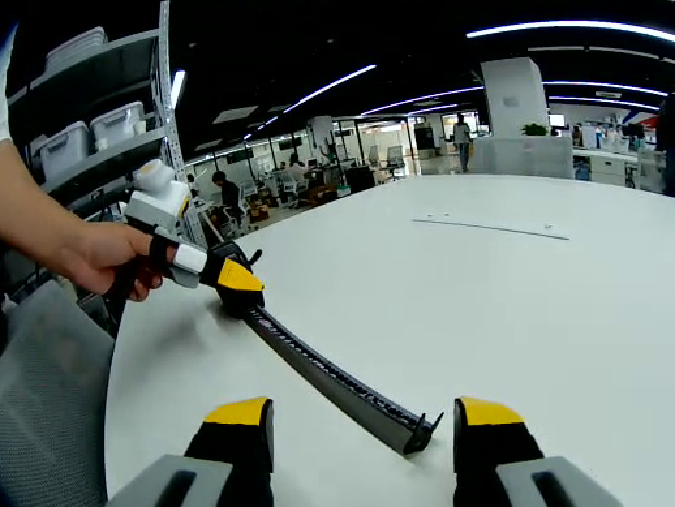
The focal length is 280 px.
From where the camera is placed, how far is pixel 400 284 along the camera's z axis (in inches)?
11.65

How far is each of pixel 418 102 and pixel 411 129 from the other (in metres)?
0.64

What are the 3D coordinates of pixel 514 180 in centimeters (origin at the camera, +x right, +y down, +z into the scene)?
(54.4, -24.0, 71.3)

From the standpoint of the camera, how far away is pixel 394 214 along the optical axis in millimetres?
590

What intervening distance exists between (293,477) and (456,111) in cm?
586.5

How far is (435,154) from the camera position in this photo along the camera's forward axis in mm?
4800

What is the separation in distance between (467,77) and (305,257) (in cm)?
575.6

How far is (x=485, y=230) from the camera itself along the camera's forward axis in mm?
387

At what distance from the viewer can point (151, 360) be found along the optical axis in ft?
0.85

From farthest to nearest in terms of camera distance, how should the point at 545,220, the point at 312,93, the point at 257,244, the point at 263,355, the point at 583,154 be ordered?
the point at 312,93, the point at 583,154, the point at 257,244, the point at 545,220, the point at 263,355

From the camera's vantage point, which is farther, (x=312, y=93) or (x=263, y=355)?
(x=312, y=93)

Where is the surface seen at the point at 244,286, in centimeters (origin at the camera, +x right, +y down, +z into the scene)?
(-9.9, 3.3, 27.7)

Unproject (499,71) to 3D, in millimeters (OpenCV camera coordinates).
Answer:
(2750, -3351, 3475)

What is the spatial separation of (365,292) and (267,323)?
110 mm

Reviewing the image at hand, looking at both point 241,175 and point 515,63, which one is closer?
point 515,63

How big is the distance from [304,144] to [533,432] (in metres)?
5.98

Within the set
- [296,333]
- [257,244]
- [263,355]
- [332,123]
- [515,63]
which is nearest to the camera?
[263,355]

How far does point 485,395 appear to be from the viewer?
13.5 centimetres

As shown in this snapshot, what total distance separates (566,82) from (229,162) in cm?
733.7

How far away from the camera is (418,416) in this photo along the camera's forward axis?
0.454 ft

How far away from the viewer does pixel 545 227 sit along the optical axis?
0.34 m

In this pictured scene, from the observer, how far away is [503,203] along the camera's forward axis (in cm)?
50.2

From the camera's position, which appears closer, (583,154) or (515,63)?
(583,154)
